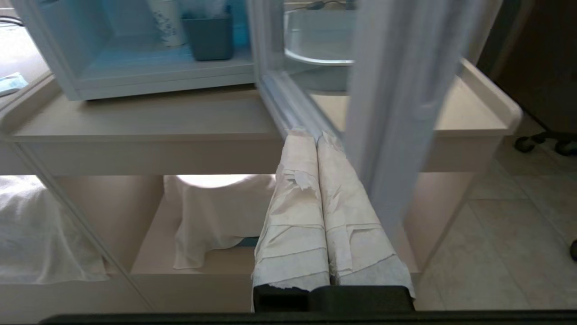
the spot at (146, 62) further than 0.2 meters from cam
yes
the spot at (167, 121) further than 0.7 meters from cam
no
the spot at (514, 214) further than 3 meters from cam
no
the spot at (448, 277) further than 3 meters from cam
no
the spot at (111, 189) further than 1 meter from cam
no
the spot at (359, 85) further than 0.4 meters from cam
no
